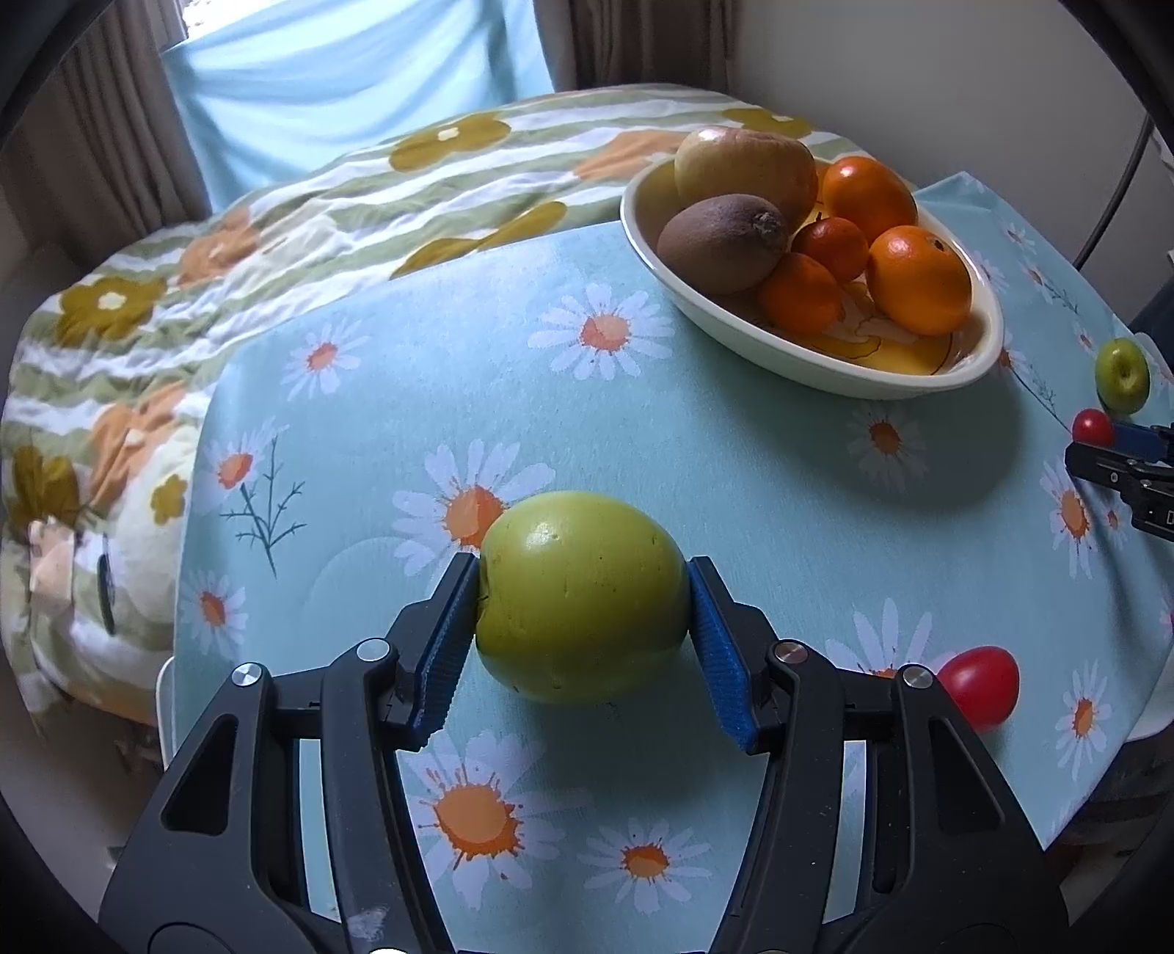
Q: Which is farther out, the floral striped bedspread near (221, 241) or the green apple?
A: floral striped bedspread
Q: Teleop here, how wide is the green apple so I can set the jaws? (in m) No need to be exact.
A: 0.05
